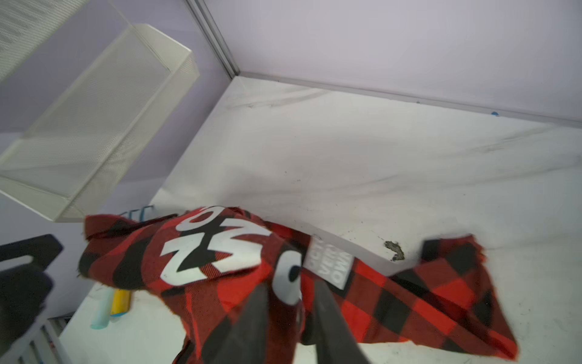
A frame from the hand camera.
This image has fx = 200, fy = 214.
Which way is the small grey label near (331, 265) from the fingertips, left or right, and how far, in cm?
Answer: 6.4 cm to the right or so.
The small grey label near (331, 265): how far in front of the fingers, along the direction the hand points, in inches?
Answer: Looks like 5.7 in.
